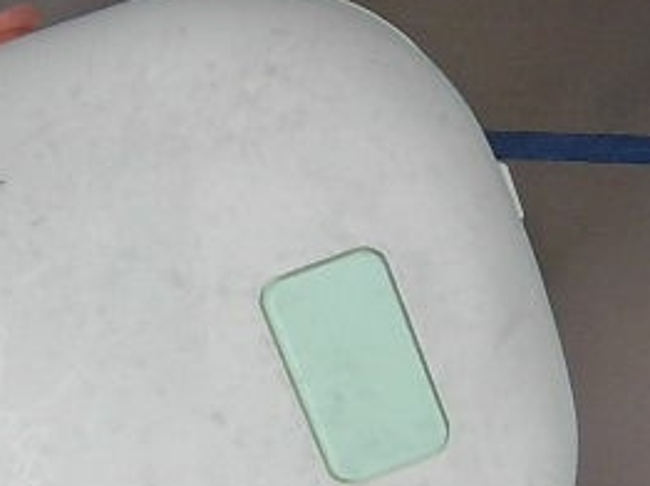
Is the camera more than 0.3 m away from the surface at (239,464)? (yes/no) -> No.
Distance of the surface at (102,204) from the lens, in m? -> Maybe 0.224 m.
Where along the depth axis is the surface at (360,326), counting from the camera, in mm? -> I'd estimate 225 mm.
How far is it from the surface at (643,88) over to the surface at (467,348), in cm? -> 20.1 cm
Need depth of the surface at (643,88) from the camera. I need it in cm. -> Looks like 39.5 cm.
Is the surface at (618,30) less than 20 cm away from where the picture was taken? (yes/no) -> No.
